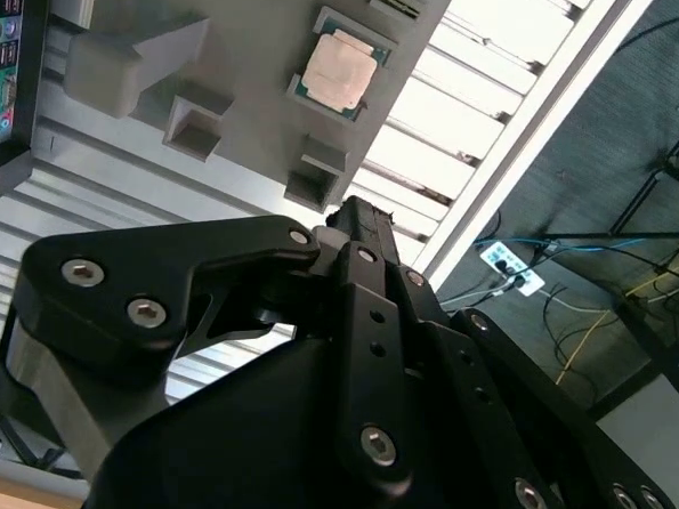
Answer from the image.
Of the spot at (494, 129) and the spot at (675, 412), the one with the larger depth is the spot at (675, 412).
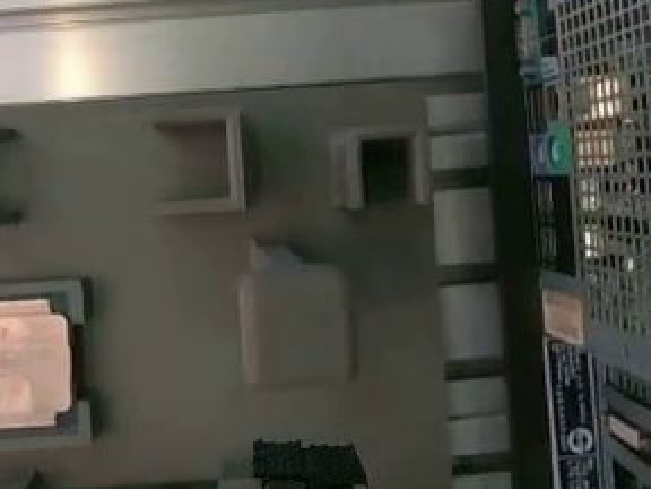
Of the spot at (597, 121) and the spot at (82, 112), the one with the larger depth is the spot at (82, 112).
